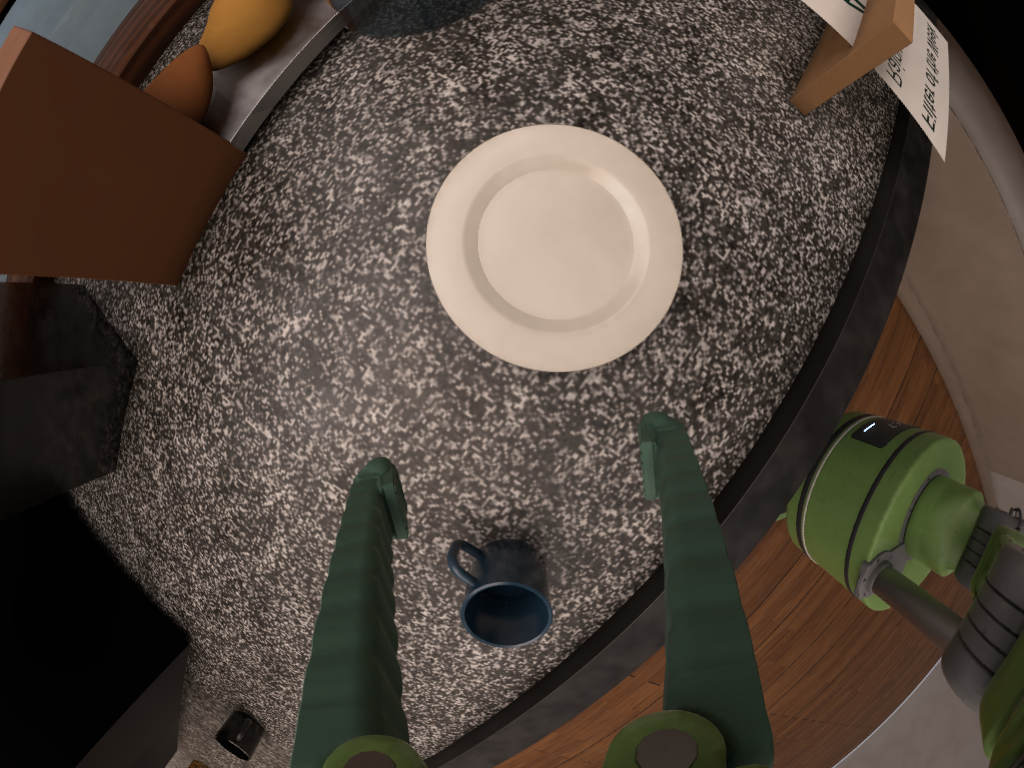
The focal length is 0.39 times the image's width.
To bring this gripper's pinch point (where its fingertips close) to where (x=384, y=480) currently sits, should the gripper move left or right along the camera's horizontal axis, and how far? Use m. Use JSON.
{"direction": "left", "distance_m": 0.071}

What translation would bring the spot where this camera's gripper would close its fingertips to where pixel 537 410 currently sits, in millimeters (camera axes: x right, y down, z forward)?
(21, -23, 173)

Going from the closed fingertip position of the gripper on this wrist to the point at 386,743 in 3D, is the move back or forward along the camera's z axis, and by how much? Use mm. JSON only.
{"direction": "back", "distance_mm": 184}

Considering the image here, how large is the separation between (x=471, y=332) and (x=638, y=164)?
9.73 inches

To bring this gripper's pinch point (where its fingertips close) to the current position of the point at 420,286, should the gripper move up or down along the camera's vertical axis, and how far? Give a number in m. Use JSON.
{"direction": "up", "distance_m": 0.149}

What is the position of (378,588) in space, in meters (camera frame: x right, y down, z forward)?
(-0.041, 0.063, 0.106)

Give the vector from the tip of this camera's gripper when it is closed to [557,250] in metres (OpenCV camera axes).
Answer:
(0.040, -0.182, 0.147)

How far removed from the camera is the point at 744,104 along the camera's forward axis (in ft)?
1.143

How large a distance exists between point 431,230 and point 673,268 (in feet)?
0.804

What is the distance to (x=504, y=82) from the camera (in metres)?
0.354

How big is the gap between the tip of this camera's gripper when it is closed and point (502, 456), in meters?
0.182

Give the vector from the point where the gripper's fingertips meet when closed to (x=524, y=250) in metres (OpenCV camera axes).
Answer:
(0.008, -0.182, 0.147)

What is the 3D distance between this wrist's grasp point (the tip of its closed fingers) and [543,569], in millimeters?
219

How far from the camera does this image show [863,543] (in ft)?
1.371

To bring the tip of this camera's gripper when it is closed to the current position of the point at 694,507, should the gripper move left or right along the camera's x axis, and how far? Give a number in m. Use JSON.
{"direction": "right", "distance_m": 0.055}

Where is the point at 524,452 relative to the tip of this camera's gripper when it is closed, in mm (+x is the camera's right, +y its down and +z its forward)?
(8, 22, 179)

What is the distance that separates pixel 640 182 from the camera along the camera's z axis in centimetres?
35.5

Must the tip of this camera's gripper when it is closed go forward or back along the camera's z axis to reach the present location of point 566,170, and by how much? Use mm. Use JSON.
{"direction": "forward", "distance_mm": 135}

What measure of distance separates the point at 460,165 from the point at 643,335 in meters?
0.252

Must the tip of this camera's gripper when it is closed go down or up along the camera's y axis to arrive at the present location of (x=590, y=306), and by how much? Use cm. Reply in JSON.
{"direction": "up", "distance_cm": 12.6}
